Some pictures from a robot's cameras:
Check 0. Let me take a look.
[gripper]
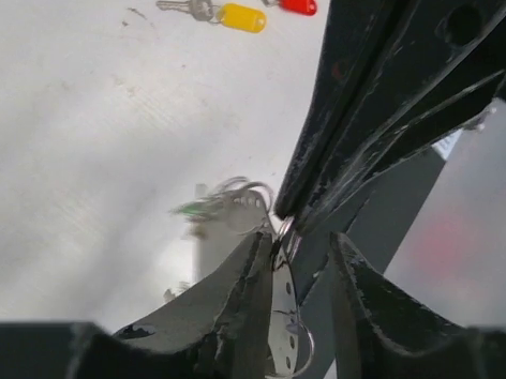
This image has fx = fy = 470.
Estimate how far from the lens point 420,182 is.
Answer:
20.7 inches
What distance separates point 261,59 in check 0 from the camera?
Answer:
18.0 inches
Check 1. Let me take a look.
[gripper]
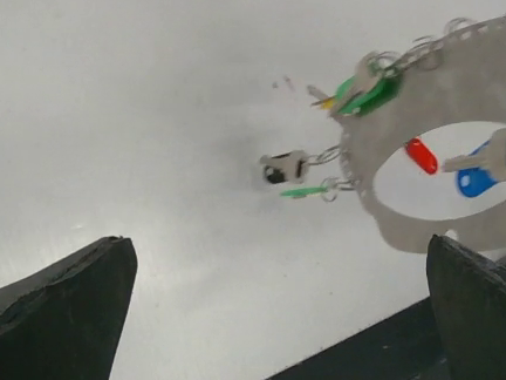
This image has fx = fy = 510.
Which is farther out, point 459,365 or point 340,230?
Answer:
point 340,230
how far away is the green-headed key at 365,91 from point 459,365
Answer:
6.9 inches
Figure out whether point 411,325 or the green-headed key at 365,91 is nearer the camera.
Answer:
the green-headed key at 365,91
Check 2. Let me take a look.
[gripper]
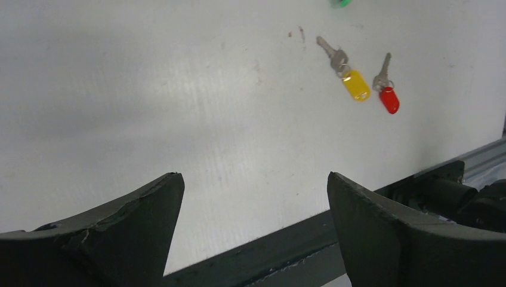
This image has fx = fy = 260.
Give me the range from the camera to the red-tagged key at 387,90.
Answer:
12.8 inches
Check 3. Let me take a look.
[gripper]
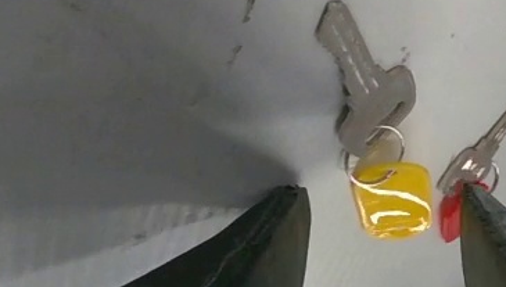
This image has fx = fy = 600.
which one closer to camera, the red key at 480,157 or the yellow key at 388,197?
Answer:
the yellow key
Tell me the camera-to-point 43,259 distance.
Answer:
4.3 inches
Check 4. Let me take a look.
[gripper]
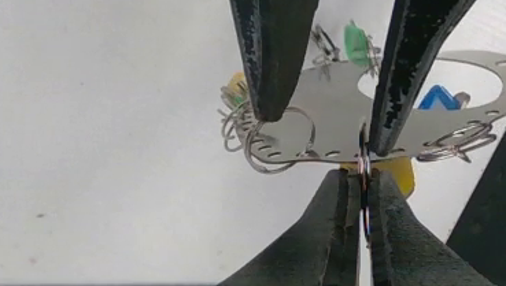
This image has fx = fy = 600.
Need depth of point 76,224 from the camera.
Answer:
18.3 inches
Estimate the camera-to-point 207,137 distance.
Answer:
17.1 inches
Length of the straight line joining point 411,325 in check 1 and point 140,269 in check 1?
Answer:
9.8 inches
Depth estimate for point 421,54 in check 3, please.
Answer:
5.6 inches
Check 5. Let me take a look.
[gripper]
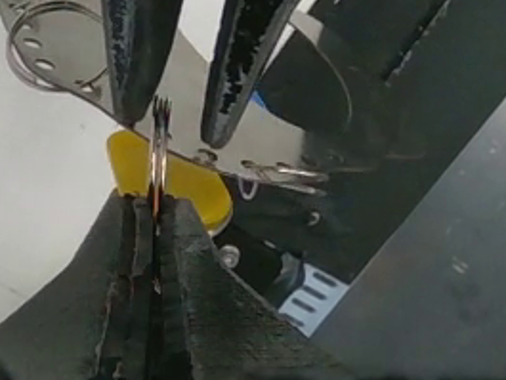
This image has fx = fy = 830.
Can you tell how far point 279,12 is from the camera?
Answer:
4.7 inches
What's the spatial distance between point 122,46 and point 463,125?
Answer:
15.2 inches
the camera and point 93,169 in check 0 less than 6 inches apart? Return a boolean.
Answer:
false
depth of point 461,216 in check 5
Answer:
20.6 inches
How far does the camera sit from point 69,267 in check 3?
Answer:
4.6 inches
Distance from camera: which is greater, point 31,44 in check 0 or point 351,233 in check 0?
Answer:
point 351,233 in check 0
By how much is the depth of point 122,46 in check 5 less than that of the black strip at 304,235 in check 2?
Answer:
7.4 inches
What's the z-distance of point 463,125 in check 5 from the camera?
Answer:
19.5 inches
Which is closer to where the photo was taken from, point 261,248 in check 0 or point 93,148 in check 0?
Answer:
point 261,248 in check 0
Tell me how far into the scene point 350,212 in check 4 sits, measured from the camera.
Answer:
4.3 inches
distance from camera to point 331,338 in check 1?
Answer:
16.1 inches
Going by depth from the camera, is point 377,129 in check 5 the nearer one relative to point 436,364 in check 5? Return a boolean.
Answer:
true
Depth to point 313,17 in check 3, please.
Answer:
4.4 inches
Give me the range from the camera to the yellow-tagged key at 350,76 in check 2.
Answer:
11.9 inches
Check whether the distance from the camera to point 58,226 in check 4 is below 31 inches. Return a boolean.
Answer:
true
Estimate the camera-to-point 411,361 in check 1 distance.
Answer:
17.4 inches
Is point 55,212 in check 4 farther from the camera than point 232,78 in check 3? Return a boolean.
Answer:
true
